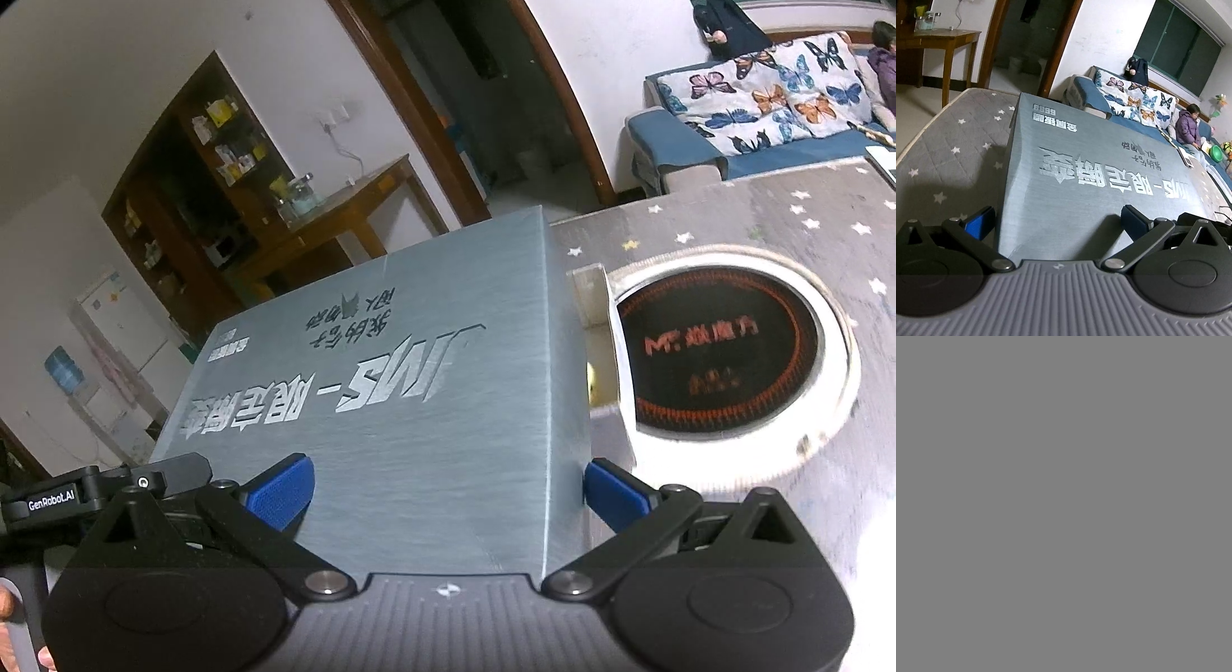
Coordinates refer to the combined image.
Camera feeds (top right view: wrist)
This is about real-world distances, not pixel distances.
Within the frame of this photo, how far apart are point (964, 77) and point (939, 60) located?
397 millimetres

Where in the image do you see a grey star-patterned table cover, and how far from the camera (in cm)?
[933, 165], 30.4 cm

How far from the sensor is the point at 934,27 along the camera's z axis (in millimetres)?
1172

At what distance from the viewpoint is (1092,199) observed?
151 mm

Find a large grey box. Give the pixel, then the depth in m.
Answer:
(1080, 165), 0.166 m

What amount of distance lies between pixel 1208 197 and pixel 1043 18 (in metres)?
3.621

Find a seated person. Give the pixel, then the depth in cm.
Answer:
[1188,124], 193.5 cm

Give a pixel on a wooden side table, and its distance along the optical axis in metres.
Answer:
[933, 41], 0.903 metres

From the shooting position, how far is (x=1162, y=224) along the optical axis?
0.088m

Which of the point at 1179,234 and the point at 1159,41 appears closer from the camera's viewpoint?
the point at 1179,234

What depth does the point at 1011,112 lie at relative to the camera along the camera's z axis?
541 mm

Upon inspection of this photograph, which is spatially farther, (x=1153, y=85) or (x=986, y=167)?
(x=1153, y=85)

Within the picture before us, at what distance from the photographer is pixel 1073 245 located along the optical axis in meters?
0.123

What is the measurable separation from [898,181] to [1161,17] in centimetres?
329.4

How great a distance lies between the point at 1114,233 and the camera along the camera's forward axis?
13.8cm

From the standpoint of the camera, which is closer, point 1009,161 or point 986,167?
point 1009,161

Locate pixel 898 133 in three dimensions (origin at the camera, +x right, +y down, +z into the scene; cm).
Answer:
(-134.6, -26.6, 111.3)

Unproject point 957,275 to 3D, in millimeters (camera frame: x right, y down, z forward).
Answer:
(-35, 36, 49)

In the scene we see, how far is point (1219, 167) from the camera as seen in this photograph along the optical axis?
76.84 inches

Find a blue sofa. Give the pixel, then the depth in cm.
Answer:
(1127,108), 185.5 cm

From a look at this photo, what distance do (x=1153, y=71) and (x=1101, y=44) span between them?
1.179m

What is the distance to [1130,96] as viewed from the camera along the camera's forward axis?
6.059 ft
